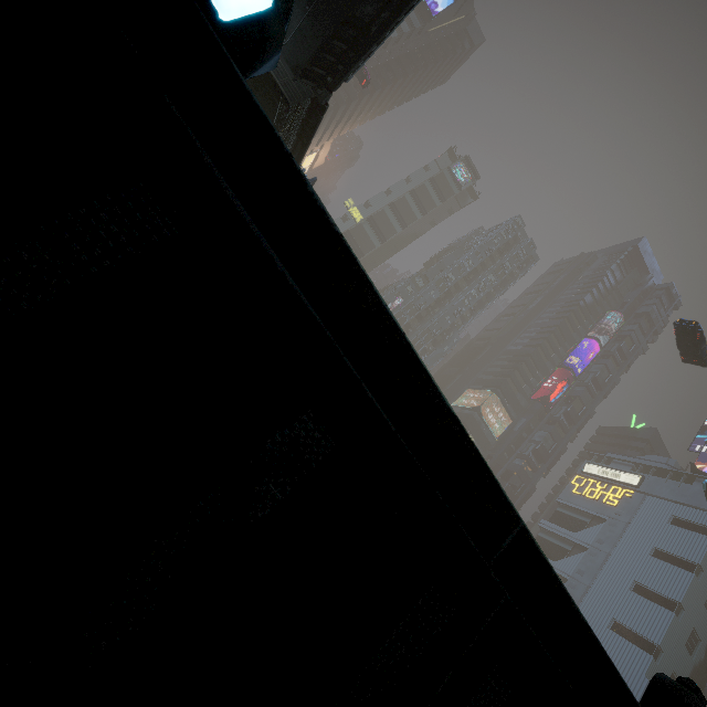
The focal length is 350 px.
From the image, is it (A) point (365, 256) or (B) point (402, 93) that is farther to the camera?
(B) point (402, 93)

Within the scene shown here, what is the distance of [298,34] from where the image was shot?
9.82 metres

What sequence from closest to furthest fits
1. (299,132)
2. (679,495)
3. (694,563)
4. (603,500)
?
(299,132), (694,563), (679,495), (603,500)

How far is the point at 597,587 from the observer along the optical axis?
1965 inches

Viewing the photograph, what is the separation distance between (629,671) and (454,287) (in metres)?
61.2

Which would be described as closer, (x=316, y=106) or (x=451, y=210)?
(x=316, y=106)

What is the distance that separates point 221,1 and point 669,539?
71.6 m

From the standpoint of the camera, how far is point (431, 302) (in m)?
69.3

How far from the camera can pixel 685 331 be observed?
27.9 metres

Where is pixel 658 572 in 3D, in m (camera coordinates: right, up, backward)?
(40.80, -29.29, -47.22)

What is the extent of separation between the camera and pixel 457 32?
246ft

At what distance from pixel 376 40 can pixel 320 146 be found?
78.6 metres

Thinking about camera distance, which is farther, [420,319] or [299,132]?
[420,319]

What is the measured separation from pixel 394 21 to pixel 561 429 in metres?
83.4

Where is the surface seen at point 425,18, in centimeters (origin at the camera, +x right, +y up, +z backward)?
(1311, 6076, -6406)

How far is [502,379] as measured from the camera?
258ft

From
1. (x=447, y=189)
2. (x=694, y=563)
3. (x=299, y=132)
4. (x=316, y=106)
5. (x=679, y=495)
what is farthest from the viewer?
(x=447, y=189)

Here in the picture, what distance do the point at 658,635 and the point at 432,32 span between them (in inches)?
4007

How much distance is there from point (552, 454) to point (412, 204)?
5923cm

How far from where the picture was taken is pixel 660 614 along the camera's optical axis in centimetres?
4362

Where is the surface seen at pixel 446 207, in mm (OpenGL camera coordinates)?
(20795, 32607, -78750)

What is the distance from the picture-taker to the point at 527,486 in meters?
70.4

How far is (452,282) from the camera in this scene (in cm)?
7156
